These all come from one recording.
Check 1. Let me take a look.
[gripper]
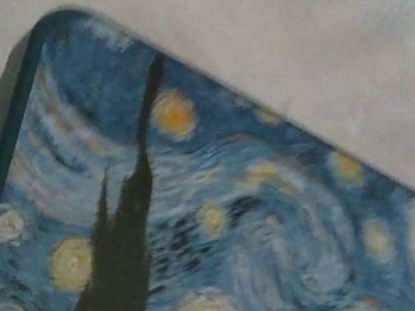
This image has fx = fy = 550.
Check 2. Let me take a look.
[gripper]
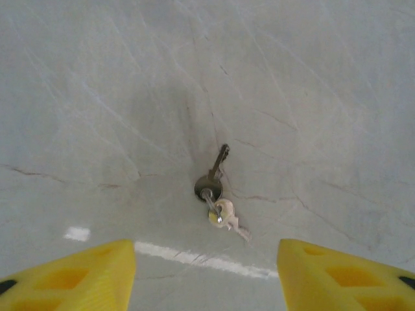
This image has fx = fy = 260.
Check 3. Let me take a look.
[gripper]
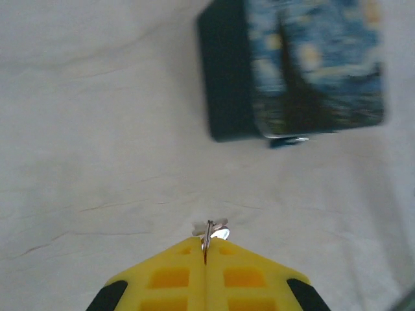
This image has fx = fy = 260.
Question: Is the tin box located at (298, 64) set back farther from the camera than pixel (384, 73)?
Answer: No

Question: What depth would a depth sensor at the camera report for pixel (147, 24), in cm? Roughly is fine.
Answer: 22 centimetres

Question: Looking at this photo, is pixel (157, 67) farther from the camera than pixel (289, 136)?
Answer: Yes

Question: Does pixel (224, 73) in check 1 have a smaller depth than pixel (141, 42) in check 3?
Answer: No

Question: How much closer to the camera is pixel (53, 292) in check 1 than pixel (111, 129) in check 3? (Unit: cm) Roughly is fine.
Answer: 9 centimetres

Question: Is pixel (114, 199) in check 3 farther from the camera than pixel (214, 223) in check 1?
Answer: Yes

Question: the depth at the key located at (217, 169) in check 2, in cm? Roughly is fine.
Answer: 13 centimetres

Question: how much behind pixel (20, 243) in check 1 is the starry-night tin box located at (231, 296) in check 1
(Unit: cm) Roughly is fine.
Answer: 3 centimetres

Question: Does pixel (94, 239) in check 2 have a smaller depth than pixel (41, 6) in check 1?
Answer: Yes

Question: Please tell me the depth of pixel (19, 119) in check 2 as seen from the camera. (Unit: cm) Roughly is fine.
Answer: 11 centimetres

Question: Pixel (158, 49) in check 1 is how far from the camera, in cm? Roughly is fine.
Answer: 14 centimetres

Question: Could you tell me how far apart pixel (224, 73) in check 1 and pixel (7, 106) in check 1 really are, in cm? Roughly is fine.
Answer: 17 centimetres

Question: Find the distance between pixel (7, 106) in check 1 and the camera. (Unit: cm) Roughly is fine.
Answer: 11 centimetres

